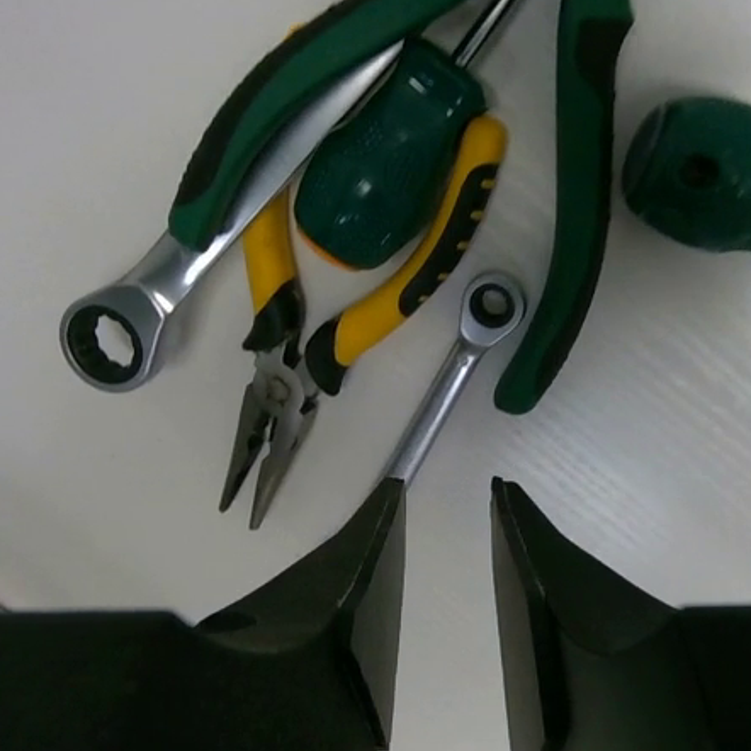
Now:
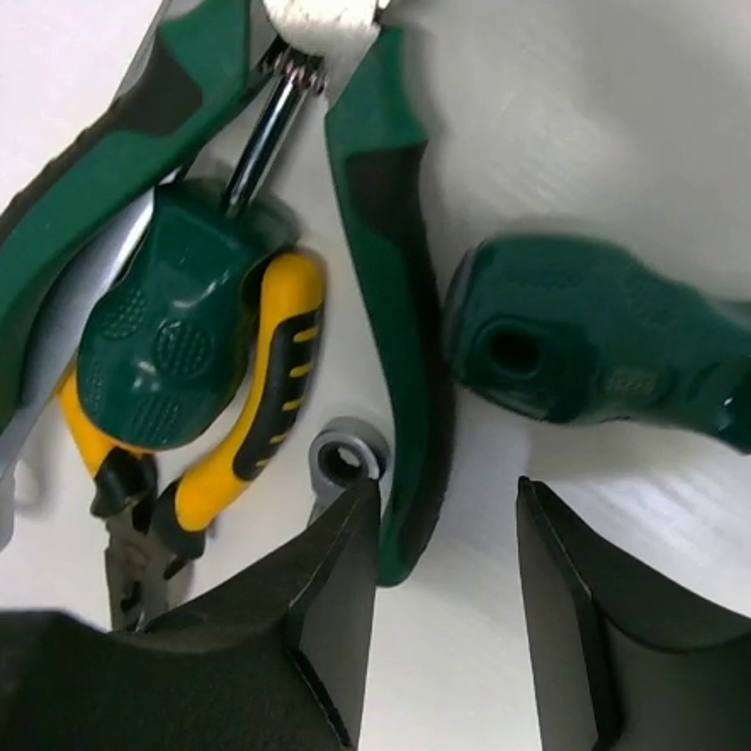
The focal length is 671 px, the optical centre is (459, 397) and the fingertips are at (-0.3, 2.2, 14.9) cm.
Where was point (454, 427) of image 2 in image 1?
[598, 272]
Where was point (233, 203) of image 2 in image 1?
[457, 63]
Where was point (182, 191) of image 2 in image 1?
[425, 44]
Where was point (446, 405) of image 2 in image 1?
[599, 253]
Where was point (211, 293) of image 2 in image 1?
[437, 126]
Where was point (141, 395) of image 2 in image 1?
[356, 210]
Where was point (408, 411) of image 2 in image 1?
[571, 251]
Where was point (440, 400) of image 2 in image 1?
[598, 245]
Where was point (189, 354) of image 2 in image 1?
[408, 176]
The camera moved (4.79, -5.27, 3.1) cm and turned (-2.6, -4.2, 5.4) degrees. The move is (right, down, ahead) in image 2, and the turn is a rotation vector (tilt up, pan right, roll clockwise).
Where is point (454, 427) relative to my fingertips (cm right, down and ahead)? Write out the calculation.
Same point in image 1: (598, 272)
Lens distortion: small
With the camera's turn undone = (598, 272) rotated by (2.6, 4.2, -5.4) degrees = (638, 222)
Parallax in y = 222 - 427 = -205 px
Pixels from centre = 222 - 397 = -175 px
Depth = (focal length × move down - pixels from centre × move ahead) / parallax = (671 × (-5.27) - (-175) × 3.1) / (-205) = (-3536.17 - (-542.5)) / (-205) = -2993.67 / (-205) = 14.6 cm
Right of the camera = (x - centre x) × depth / focal length = (454 - 459) × 14.6 / 671 = -0.1 cm
Down from the camera = (y - centre y) × depth / focal length = (427 - 397) × 14.6 / 671 = 0.7 cm
Offset = (right, down, depth) - fingertips = (-0.1, 0.7, 14.6) - (-0.3, 2.2, 14.9) = (0.2, -1.5, -0.3) cm
Would the fingertips close on that exact spot? maybe
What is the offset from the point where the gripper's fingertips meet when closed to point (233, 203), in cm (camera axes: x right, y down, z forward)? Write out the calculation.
Same point in image 1: (457, 63)
Lens distortion: small
With the camera's turn undone = (457, 63) rotated by (2.6, 4.2, -5.4) degrees = (473, 23)
Parallax in x = 473 - 233 = 240 px
Pixels from centre = 473 - 459 = 14 px
Depth = (focal length × move right - pixels from centre × move ahead) / parallax = (671 × 4.79 - 14 × 3.1) / 240 = (3214.09 - 43.4) / 240 = 3170.69 / 240 = 13.2 cm
Right of the camera = (x - centre x) × depth / focal length = (233 - 459) × 13.2 / 671 = -4.4 cm
Down from the camera = (y - centre y) × depth / focal length = (203 - 397) × 13.2 / 671 = -3.8 cm
Offset = (right, down, depth) - fingertips = (-4.4, -3.8, 13.2) - (-0.3, 2.2, 14.9) = (-4.1, -6.0, -1.7) cm
Would the fingertips close on that exact spot? no
